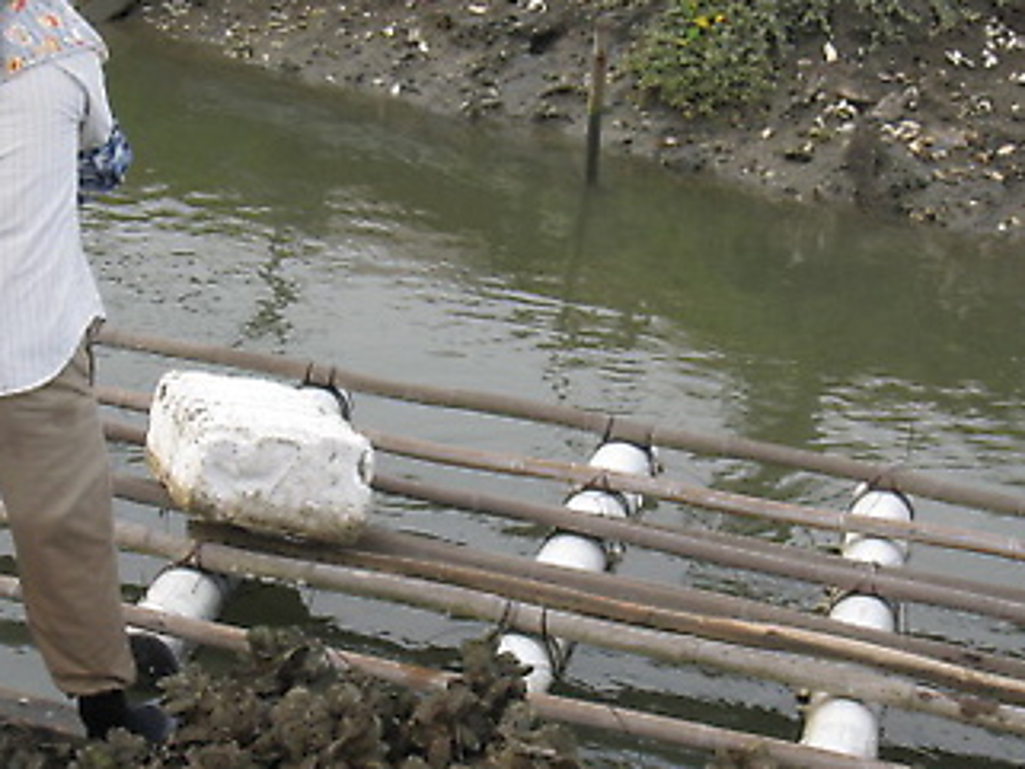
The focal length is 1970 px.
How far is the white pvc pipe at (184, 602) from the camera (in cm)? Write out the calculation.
Opposite edges: (220, 575), (142, 681)
True size ≈ 33.4 cm
Size in the image = √((220 − 142)² + (681 − 575)²) = 132 px
Depth = focal length × true size ÷ size in the image = 1970 × 33.4 ÷ 132 = 498.5 cm
